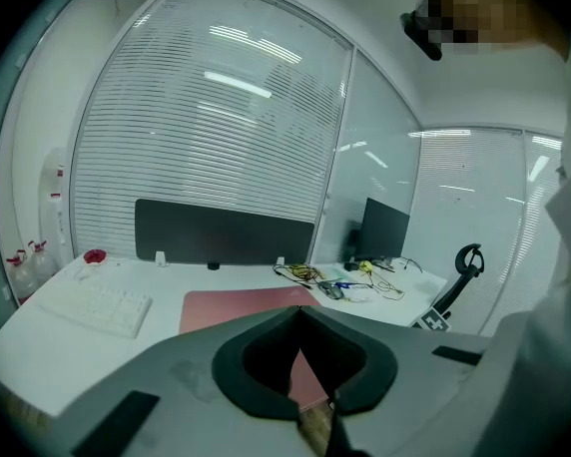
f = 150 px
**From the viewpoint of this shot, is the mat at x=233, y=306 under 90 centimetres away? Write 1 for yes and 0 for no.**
1

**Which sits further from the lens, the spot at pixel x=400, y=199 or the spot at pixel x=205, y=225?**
The spot at pixel x=400, y=199

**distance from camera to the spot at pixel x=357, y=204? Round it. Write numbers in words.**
Ninety-five centimetres

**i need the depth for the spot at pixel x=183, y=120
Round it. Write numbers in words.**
Forty-five centimetres

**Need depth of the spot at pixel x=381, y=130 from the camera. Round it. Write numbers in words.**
Ninety centimetres

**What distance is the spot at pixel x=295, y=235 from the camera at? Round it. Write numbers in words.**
Seventy-four centimetres

